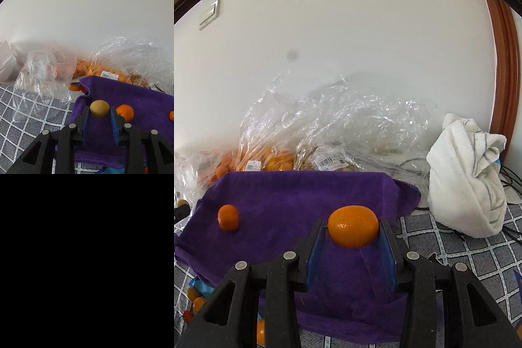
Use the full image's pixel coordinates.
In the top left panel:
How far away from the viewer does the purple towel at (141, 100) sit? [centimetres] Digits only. 25.9
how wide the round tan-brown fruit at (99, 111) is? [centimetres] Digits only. 2.4
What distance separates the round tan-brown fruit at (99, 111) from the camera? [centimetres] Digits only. 10.8
